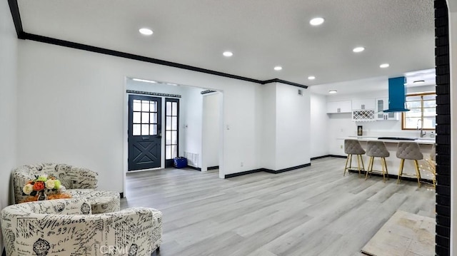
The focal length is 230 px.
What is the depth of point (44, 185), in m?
2.05
